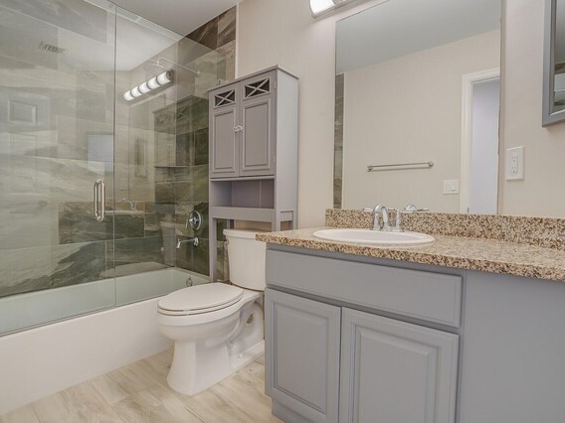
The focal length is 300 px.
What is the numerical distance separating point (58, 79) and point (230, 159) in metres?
1.23

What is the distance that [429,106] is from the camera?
4.52 ft

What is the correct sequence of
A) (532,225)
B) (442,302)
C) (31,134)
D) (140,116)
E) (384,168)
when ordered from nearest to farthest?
(442,302)
(532,225)
(384,168)
(31,134)
(140,116)

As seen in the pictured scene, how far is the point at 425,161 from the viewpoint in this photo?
1.40m

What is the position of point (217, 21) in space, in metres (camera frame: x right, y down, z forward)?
(-0.52, -1.54, 2.45)

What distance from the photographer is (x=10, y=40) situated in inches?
73.0

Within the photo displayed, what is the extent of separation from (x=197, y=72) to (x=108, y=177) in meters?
1.09

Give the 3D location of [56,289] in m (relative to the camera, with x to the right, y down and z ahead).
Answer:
(-1.47, 0.51, 2.01)

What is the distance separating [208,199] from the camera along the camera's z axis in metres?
2.32

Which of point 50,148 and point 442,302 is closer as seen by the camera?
point 442,302

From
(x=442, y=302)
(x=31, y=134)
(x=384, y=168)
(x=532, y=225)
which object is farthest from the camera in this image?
(x=31, y=134)

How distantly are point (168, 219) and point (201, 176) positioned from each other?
48 centimetres

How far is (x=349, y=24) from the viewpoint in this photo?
1.68m

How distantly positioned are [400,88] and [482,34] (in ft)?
1.24

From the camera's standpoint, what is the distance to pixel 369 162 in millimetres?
1591

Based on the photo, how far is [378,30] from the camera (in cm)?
157

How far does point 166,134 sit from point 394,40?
1840mm

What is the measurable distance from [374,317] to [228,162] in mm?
1425

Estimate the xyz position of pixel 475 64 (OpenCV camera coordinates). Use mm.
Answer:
(835, -637, 1263)

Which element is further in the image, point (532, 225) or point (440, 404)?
point (532, 225)

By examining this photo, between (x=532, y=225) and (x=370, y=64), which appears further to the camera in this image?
(x=370, y=64)

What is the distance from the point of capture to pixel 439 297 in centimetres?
88

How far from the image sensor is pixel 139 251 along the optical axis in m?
2.42
